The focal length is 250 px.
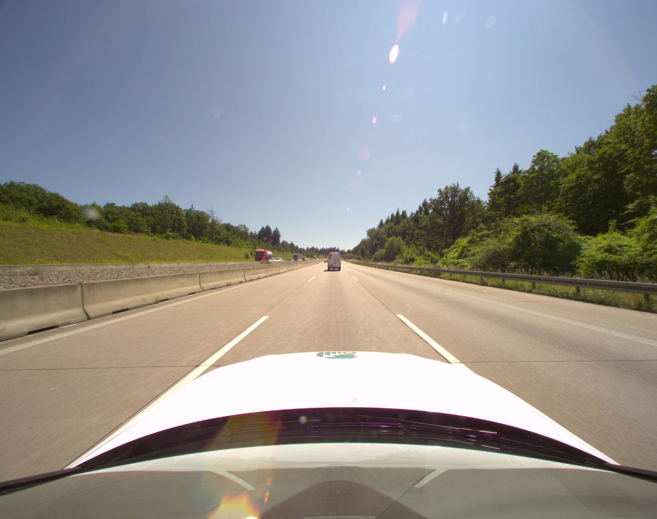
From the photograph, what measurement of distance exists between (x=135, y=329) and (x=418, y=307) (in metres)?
7.55

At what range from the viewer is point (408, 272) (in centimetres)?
2856

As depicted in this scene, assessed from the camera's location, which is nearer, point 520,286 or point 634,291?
point 634,291

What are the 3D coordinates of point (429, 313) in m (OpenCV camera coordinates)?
(2.68, 1.53, 6.85)

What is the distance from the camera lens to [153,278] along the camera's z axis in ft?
31.1

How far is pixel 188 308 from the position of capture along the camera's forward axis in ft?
26.7

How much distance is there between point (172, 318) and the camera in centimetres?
673

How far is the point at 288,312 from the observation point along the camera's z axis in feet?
23.9

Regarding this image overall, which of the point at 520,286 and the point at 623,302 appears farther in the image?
the point at 520,286

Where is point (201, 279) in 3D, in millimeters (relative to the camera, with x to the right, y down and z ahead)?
(-6953, 1103, 12960)

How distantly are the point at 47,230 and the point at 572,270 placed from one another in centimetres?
5380

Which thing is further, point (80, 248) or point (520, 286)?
point (80, 248)

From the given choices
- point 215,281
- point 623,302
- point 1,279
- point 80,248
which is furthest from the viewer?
point 80,248

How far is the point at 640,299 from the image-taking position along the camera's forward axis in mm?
7008

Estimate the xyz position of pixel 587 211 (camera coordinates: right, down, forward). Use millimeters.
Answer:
(28573, -5136, 27561)

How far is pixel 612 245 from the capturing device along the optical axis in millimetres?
11571

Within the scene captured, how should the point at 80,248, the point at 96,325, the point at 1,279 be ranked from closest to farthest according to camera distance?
the point at 96,325 → the point at 1,279 → the point at 80,248

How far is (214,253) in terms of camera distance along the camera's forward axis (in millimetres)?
70007

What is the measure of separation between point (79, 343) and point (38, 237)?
129 ft

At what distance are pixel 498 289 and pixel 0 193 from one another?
12140 centimetres

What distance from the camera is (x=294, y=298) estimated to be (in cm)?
989

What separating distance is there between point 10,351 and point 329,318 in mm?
6032

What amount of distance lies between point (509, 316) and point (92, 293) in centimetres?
1141
